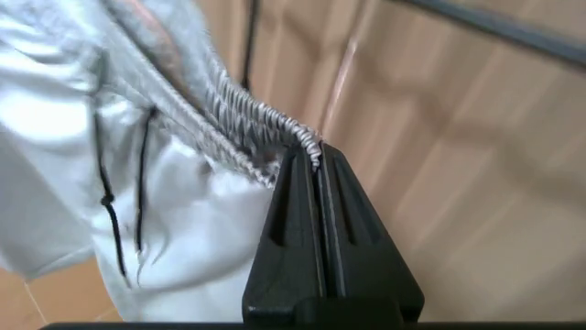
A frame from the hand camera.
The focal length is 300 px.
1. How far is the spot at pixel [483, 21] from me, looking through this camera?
The range from the camera to the spot at pixel [483, 21] is 46.8 centimeters.
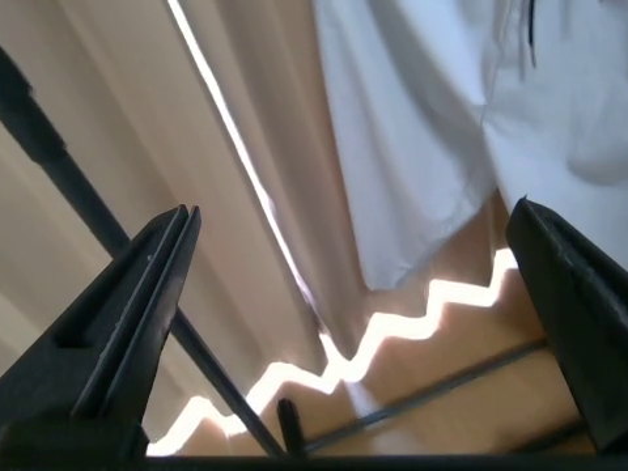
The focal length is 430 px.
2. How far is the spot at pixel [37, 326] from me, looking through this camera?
The range from the camera to the spot at pixel [37, 326] is 61.6 centimeters.
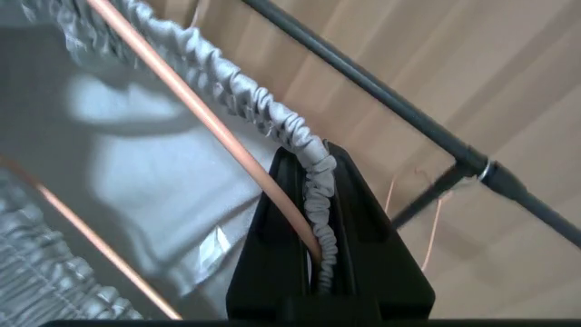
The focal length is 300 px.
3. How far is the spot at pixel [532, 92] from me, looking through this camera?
The range from the camera to the spot at pixel [532, 92] is 50.3 centimeters.
